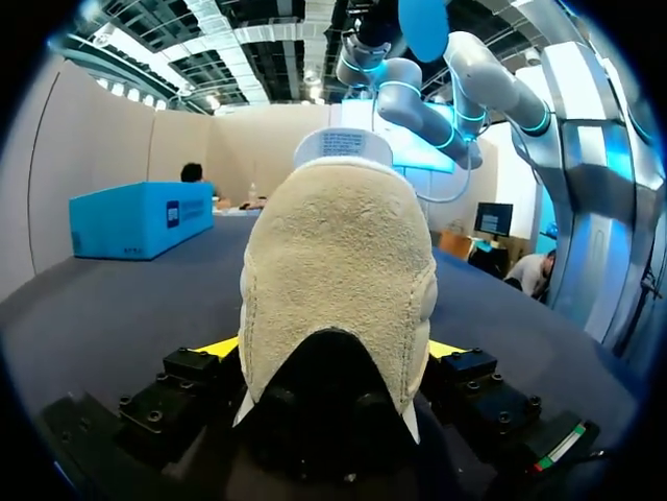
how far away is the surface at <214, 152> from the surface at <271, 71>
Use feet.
11.8
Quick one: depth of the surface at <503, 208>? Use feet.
5.9
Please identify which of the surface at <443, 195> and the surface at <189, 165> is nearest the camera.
surface at <189, 165>
